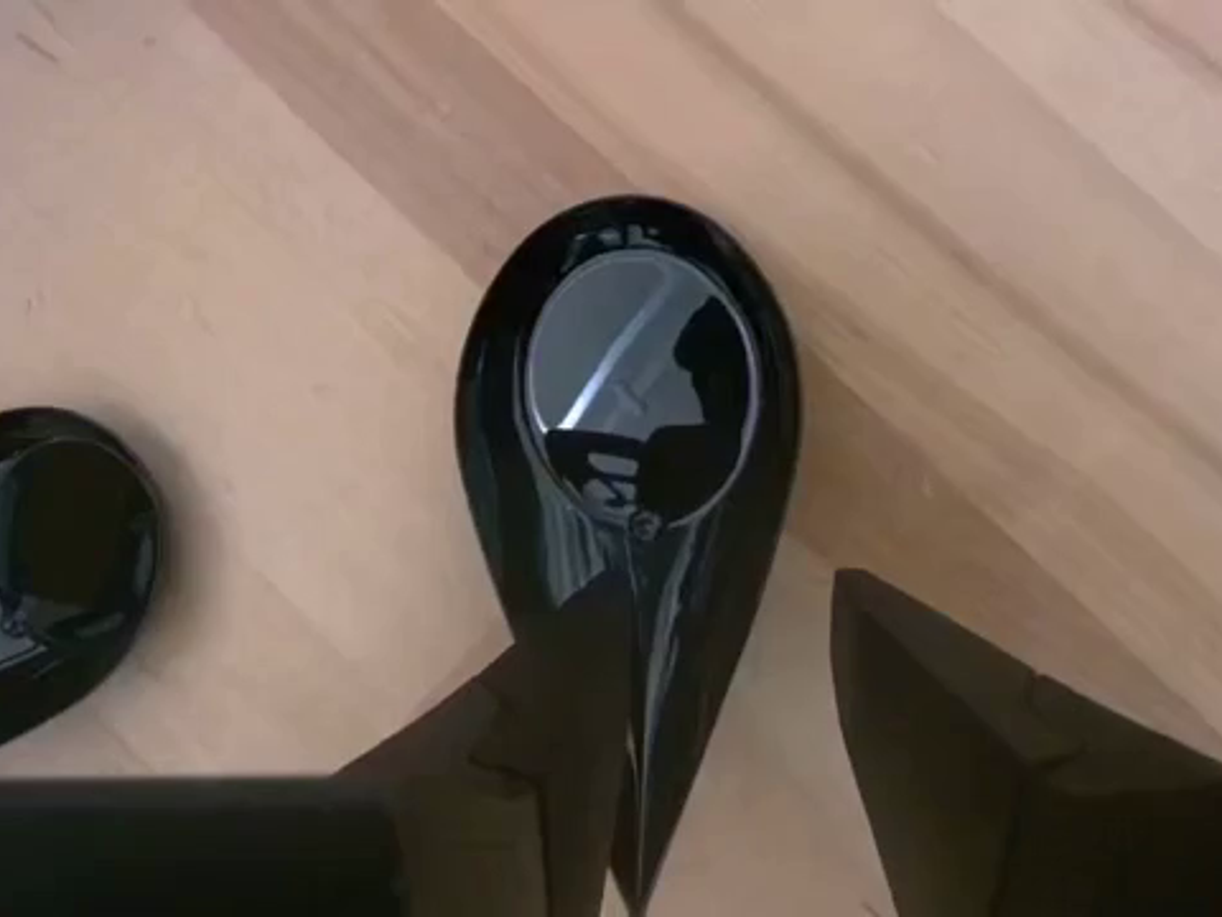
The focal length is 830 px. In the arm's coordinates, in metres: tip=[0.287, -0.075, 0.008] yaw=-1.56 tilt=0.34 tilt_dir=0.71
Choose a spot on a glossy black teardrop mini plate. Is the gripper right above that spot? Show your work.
Glossy black teardrop mini plate: at (6, 564)
Going straight down, the gripper lands at: (746, 589)
Gap right in the picture ≈ -0.124 m
Gap up in the picture ≈ -0.002 m
Picture right, in the arm's axes = (cos(yaw), sin(yaw)) = (cos(-1.56), sin(-1.56)) = (0.011, -1.000)
Picture up, in the arm's axes = (-sin(yaw), cos(yaw)) = (1.000, 0.011)
Move = gap right · picture right + gap up · picture up = -0.124 · (0.011, -1.000) + (-0.002) · (1.000, 0.011) = (-0.003, 0.124) m
New position = tip + move = (0.287, -0.075) + (-0.003, 0.124) = (0.284, 0.049) m
Length of the move = √((-0.003)² + 0.124²) = 0.124 m
Lined up (within 0.02 m)? 0.124 ≥ 0.02, so no
